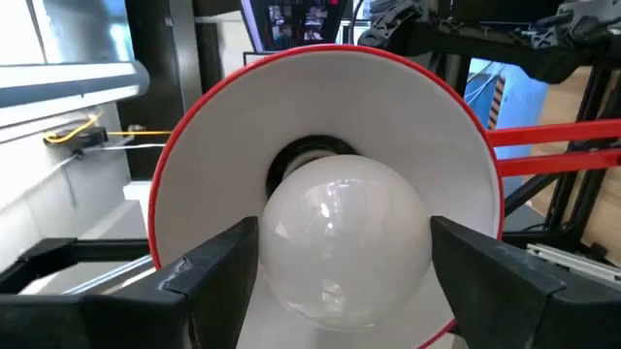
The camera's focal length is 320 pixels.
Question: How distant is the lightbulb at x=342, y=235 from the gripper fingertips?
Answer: Distance is 0.5 inches.

